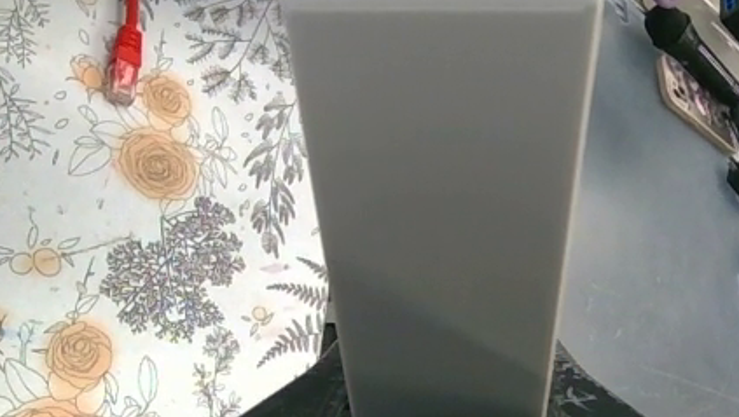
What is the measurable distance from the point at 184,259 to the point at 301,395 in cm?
29.3

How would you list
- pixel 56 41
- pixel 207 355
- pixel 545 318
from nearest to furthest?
pixel 545 318
pixel 207 355
pixel 56 41

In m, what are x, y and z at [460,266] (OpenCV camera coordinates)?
(0.009, 0.006, 0.073)

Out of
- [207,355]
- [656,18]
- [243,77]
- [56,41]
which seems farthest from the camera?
[656,18]

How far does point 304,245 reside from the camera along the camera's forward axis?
42.9 centimetres

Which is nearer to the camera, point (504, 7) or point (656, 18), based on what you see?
point (504, 7)

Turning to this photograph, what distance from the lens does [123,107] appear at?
399mm

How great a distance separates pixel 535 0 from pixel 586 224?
1.931ft

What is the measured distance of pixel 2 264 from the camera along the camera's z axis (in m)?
0.33

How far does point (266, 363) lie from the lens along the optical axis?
383mm

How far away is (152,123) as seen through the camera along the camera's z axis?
405 mm

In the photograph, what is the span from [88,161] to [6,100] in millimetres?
43

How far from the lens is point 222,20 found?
46.5 cm

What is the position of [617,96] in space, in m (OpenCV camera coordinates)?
(0.257, -0.116, 0.755)

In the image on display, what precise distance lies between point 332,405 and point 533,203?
43 millimetres

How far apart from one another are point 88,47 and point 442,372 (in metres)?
0.36

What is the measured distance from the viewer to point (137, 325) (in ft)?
1.16

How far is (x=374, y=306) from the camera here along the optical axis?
0.08 metres

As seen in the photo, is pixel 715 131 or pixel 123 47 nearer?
pixel 123 47

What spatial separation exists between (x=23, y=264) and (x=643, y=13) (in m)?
0.78

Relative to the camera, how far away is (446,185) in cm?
6.7

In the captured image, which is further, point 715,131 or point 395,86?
point 715,131

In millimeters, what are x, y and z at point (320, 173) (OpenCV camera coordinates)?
(-4, -3, 67)
